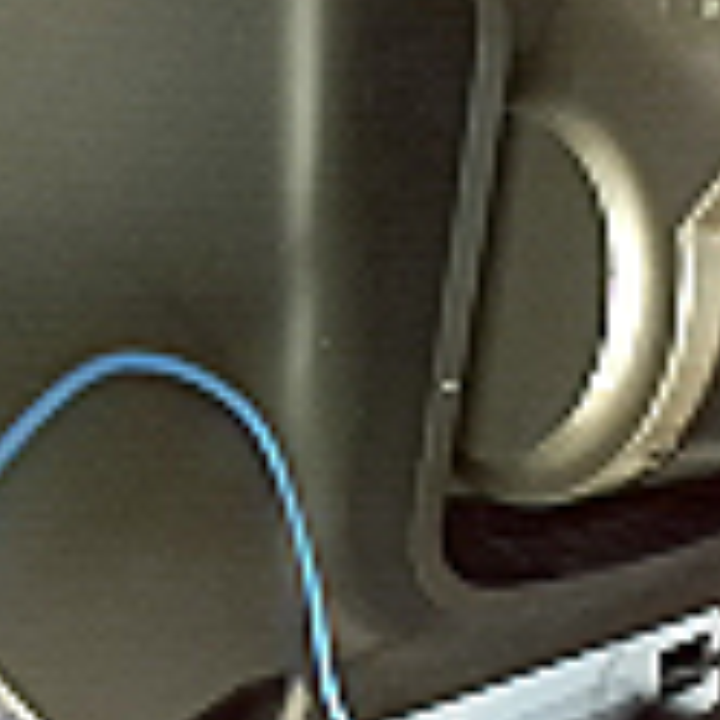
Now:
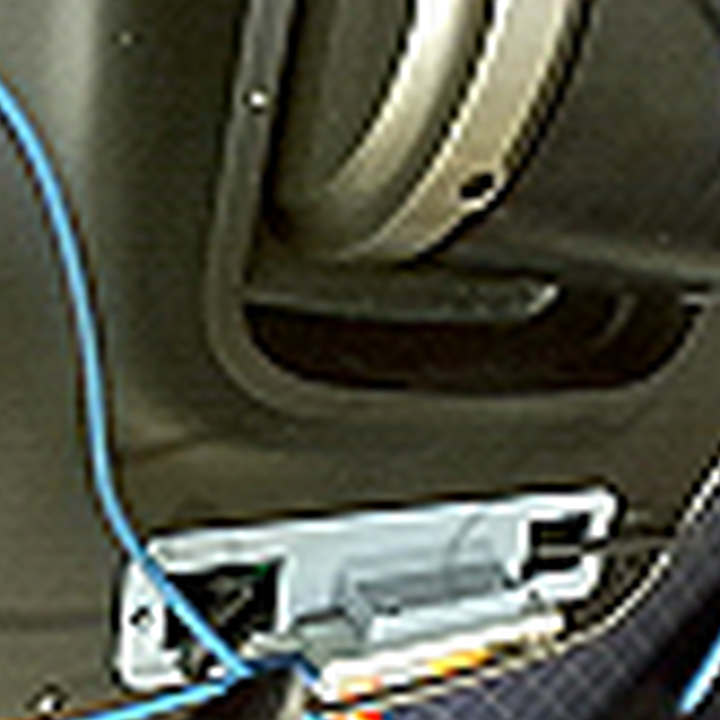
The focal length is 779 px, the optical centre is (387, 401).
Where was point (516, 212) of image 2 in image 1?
[686, 452]
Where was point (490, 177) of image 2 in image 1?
[665, 447]
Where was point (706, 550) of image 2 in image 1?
out of view
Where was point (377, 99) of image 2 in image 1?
[571, 400]
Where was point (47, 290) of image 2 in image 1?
[277, 547]
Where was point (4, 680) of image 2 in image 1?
out of view
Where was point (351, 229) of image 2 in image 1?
[544, 487]
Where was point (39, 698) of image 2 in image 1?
out of view
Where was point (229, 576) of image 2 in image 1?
out of view
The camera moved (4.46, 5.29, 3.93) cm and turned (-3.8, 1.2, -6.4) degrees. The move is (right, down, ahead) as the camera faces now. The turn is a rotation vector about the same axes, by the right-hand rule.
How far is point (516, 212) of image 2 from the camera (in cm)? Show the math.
Match in image 1: (686, 452)
Lens distortion: small
Corrected for the turn = (686, 452) rotated by (3.8, -1.2, 6.4) degrees = (662, 432)
Disparity in y = 432 - 212 = 220 px
Pixels from centre = 432 - 401 = 31 px
Depth = (focal length * move down - pixels from centre * move ahead) / disparity = (779 * 5.29 - 31 * 3.93) / 220 = (4120.91 - 121.83) / 220 = 3999.08 / 220 = 18.2 cm
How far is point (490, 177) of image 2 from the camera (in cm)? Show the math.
Match in image 1: (665, 447)
Lens distortion: small
Corrected for the turn = (665, 447) rotated by (3.8, -1.2, 6.4) degrees = (642, 425)
Disparity in y = 425 - 177 = 248 px
Pixels from centre = 425 - 401 = 24 px
Depth = (focal length * move down - pixels from centre * move ahead) / disparity = (779 * 5.29 - 24 * 3.93) / 248 = (4120.91 - 94.32) / 248 = 4026.59 / 248 = 16.2 cm
